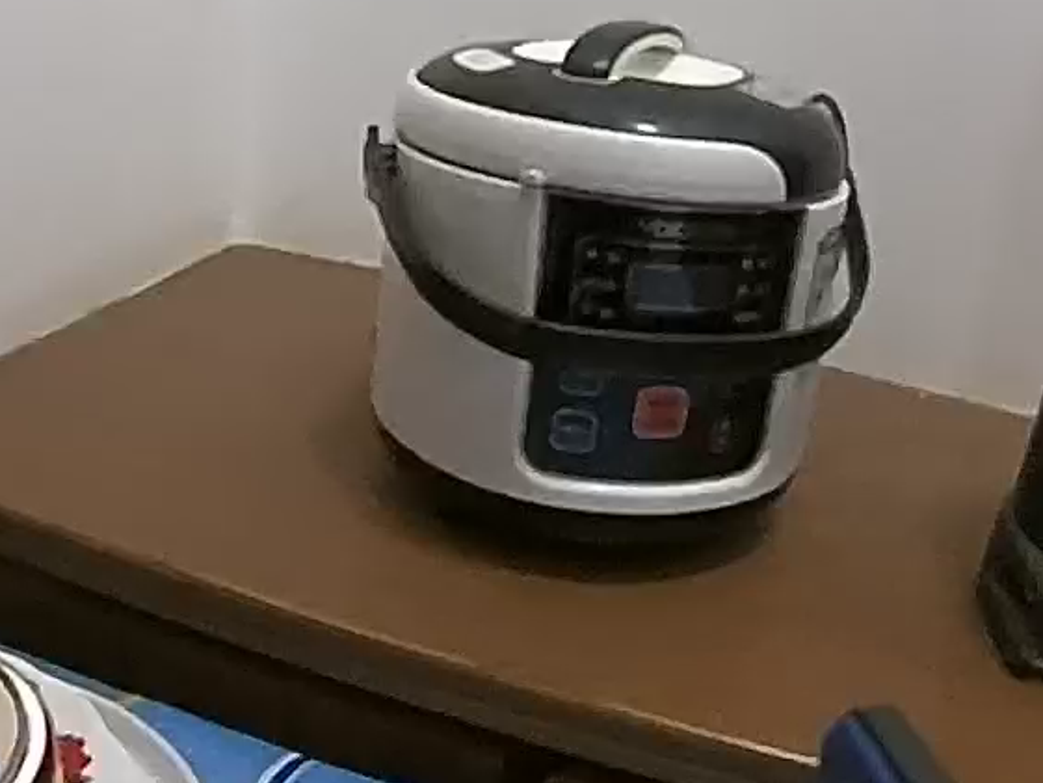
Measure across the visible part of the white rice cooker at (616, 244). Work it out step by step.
Real size ≈ 21.4 cm
Edges: (610, 23), (626, 534)
Size in pixels = √((626 - 610)² + (534 - 23)²) = 511 px
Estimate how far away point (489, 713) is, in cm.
43.3
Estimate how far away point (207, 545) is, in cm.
49.2
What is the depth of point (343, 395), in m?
0.643
